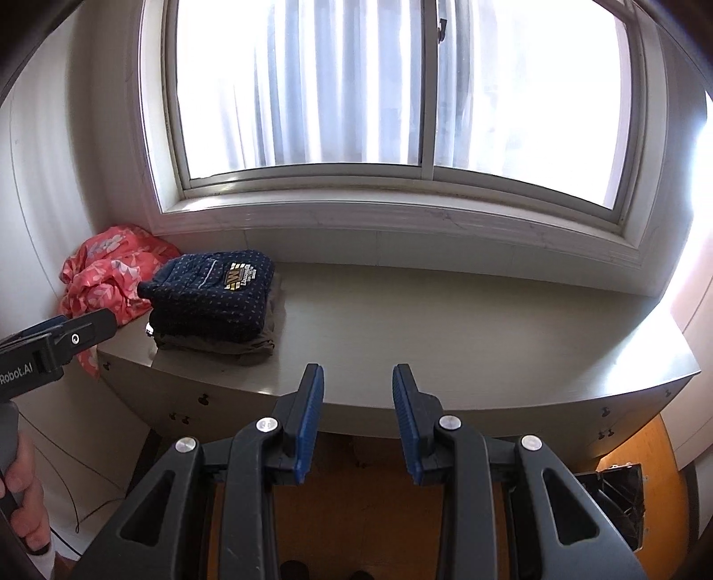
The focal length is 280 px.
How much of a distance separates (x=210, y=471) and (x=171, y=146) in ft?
2.616

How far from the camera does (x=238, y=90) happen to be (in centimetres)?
46.2

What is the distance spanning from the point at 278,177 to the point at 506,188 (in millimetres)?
535

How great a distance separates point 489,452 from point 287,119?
0.672m

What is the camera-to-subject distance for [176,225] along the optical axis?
0.572 metres

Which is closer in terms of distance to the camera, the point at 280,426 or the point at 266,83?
the point at 280,426

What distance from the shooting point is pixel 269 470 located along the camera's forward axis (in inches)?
2.72

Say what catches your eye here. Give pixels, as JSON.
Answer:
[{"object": "window", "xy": [401, 89]}]

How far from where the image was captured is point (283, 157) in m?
0.576

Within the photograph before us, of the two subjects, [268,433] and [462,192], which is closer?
[268,433]

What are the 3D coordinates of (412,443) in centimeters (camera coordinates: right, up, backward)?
(1.8, -4.4, -7.6)

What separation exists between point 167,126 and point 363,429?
2.718ft

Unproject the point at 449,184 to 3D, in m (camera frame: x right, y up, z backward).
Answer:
(0.207, 0.255, -0.531)

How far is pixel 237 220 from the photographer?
553mm

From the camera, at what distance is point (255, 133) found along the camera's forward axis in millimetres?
539

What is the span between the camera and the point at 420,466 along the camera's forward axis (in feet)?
0.231

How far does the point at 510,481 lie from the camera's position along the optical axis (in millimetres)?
62

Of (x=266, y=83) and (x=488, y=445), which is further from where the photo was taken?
(x=266, y=83)
